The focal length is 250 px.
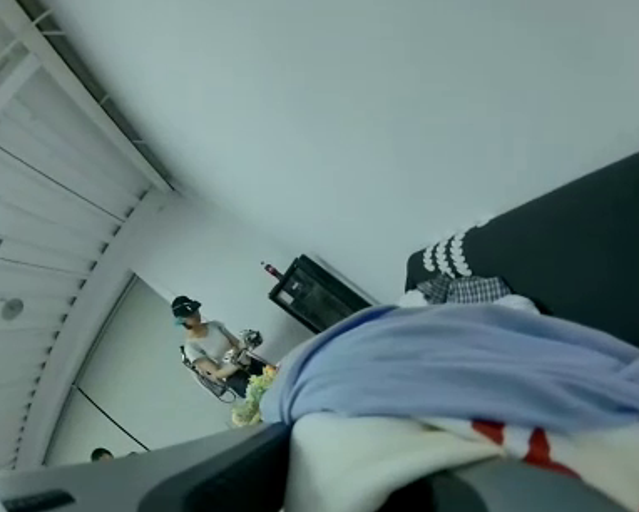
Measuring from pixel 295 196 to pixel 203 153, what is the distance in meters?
0.55

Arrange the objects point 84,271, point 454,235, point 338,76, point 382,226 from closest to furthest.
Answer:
point 338,76 → point 454,235 → point 382,226 → point 84,271

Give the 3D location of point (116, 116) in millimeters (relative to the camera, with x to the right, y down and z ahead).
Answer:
(-1245, -940, 1261)

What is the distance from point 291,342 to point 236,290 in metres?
0.62

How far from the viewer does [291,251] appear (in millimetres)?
1718

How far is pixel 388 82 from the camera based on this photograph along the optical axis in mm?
351

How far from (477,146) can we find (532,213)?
128mm

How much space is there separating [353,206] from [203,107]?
1.911 feet

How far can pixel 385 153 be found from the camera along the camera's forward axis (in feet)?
1.59

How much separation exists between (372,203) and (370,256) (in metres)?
0.33

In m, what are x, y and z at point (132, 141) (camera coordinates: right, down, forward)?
(-1.269, -0.851, 1.478)

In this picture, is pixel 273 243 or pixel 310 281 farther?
pixel 273 243

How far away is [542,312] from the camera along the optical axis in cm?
33.1

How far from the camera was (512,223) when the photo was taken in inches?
13.97

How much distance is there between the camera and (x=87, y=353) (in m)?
1.89

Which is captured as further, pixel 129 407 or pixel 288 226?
pixel 129 407

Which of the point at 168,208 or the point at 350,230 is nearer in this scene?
the point at 350,230

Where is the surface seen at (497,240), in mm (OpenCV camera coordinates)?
(303, -37, 386)

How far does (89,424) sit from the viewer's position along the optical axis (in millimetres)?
1702

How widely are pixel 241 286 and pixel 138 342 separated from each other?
48.48 inches

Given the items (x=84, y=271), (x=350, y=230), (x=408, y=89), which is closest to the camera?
(x=408, y=89)

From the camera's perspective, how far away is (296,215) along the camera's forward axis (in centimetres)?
108.1

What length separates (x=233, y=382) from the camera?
1358 millimetres
